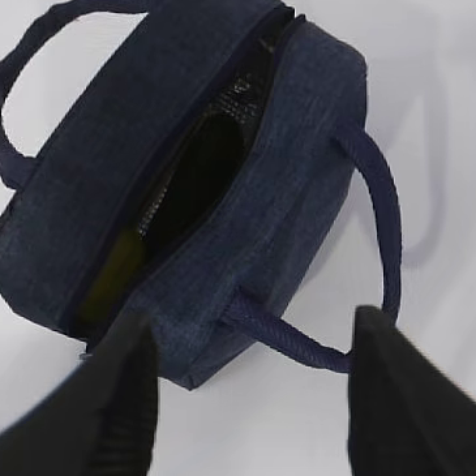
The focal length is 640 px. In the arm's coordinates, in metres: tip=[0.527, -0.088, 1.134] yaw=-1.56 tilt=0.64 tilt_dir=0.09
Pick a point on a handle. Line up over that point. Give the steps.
Handle: at (245, 313)
Spot straight below the gripper: (266, 352)
Error right in the picture ~ -0.009 m
Error up in the picture ~ 0.018 m
Picture right, in the arm's axes = (cos(yaw), sin(yaw)) = (cos(-1.56), sin(-1.56)) = (0.011, -1.000)
Picture up, in the arm's axes = (-sin(yaw), cos(yaw)) = (1.000, 0.011)
Move = error right * picture right + error up * picture up = -0.009 * (0.011, -1.000) + 0.018 * (1.000, 0.011) = (0.018, 0.009) m
Target = tip + move = (0.527, -0.088) + (0.018, 0.009) = (0.545, -0.079) m
Length of the move = sqrt(0.018**2 + 0.009**2) = 0.02012 m
Already lined up (within 0.02 m)? 0.02012 >= 0.02, so no
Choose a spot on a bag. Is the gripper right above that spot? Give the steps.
Bag: at (196, 107)
Spot straight below the gripper: (266, 352)
Error right in the picture ~ -0.033 m
Error up in the picture ~ 0.120 m
Picture right, in the arm's axes = (cos(yaw), sin(yaw)) = (cos(-1.56), sin(-1.56)) = (0.011, -1.000)
Picture up, in the arm's axes = (-sin(yaw), cos(yaw)) = (1.000, 0.011)
Move = error right * picture right + error up * picture up = -0.033 * (0.011, -1.000) + 0.120 * (1.000, 0.011) = (0.120, 0.034) m
Target = tip + move = (0.527, -0.088) + (0.120, 0.034) = (0.647, -0.054) m
Length of the move = sqrt(0.120**2 + 0.034**2) = 0.125 m
Lined up (within 0.02 m)? 0.125 >= 0.02, so no
